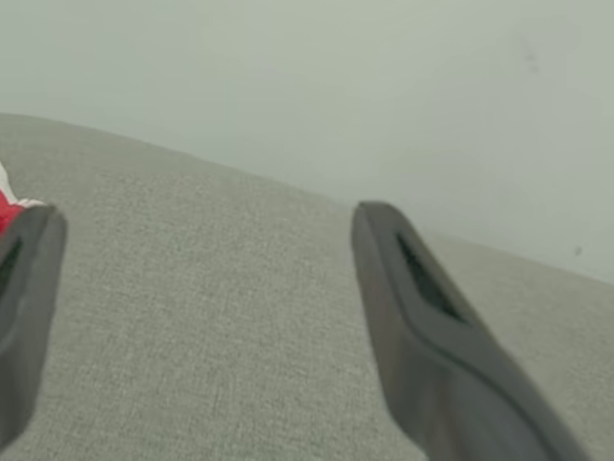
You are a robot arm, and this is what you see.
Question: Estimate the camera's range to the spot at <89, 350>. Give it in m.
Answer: Estimated at 0.292 m.

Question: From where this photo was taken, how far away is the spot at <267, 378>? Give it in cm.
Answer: I'd say 30.8 cm.

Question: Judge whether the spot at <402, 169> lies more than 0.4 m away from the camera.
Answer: yes

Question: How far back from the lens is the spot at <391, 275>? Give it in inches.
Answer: 3.6 in from the camera.

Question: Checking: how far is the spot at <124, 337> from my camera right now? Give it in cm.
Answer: I'd say 30.3 cm.

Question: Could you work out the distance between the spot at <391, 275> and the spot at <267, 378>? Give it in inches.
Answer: approx 8.8 in

